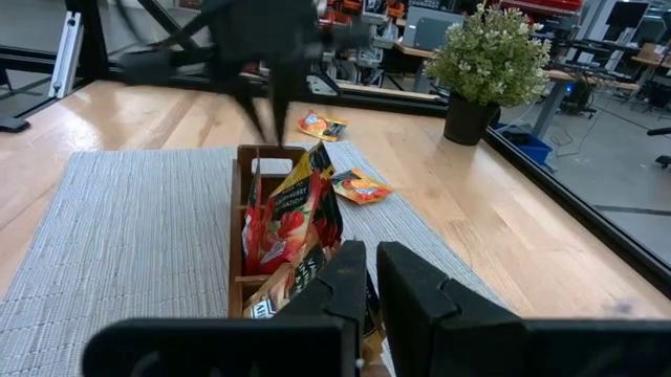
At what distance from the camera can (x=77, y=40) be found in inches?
21.24

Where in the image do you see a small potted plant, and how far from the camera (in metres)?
(488, 52), 0.503 metres

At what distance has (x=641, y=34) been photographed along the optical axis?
11.930ft

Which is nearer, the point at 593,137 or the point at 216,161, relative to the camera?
the point at 216,161

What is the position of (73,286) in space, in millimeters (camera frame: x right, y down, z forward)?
(-191, 68, 244)

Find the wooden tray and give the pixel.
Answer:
[236,243]

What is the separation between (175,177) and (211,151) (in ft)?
0.251

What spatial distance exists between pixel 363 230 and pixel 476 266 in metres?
0.116

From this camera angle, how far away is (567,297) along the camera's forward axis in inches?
12.36

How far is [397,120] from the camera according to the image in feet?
2.181

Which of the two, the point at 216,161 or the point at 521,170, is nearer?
the point at 216,161

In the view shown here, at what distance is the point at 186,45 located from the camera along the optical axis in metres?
0.244

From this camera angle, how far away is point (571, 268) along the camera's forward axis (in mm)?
352

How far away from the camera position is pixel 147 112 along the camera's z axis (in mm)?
518

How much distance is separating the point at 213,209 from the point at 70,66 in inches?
16.24

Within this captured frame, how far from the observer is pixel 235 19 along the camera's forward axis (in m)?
0.222

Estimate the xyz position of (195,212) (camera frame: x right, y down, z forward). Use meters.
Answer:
(-0.140, 0.020, 0.335)

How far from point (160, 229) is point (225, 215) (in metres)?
0.059
